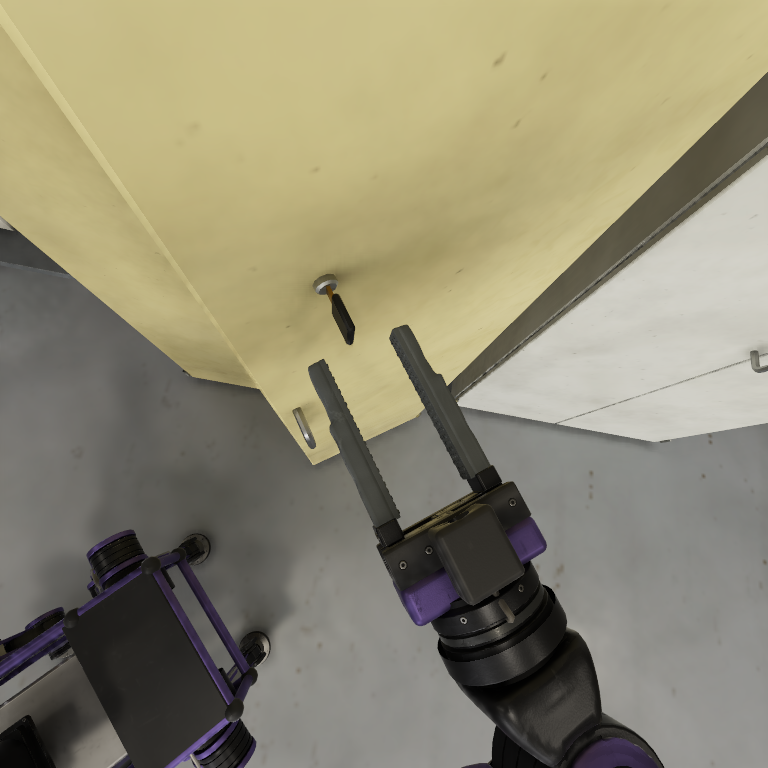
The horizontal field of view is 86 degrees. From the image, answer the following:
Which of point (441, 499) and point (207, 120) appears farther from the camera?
point (441, 499)

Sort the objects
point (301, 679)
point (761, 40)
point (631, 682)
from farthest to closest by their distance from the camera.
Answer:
point (631, 682) → point (301, 679) → point (761, 40)

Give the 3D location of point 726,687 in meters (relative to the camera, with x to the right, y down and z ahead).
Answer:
(1.151, 1.020, 1.387)

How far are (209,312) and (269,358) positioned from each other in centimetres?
10.6

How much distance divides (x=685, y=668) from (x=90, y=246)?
6.645 ft

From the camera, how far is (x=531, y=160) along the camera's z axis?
0.242 m

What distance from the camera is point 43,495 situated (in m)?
1.304

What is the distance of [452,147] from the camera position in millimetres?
199

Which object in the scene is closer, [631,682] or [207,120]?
[207,120]

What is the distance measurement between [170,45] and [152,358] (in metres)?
1.545

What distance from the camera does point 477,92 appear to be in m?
0.173

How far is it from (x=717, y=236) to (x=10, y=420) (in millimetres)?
1864

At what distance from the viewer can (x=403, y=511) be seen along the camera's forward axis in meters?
1.416

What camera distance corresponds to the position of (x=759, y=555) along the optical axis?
4.985 feet

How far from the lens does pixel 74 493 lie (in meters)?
1.315

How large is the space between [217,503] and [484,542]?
134.2cm

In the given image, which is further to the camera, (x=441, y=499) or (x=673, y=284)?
(x=441, y=499)

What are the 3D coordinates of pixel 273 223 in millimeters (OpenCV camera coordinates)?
(-51, -74, 191)

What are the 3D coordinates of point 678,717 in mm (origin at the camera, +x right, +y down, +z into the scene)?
(960, 1087, 1346)

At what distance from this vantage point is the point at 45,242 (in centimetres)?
66.5

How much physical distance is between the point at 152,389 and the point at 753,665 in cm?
227.3

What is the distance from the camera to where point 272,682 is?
1.243m

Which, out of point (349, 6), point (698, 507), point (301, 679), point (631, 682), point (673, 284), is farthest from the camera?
point (698, 507)
